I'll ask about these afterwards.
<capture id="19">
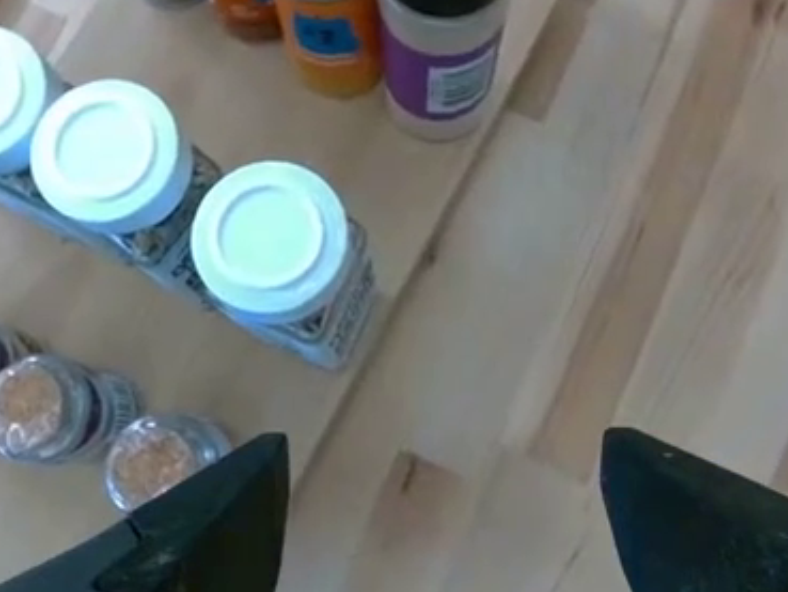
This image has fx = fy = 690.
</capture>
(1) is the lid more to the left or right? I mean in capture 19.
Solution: left
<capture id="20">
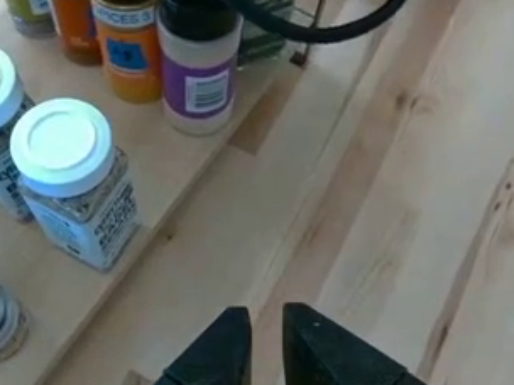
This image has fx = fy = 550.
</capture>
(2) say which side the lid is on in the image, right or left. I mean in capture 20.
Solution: left
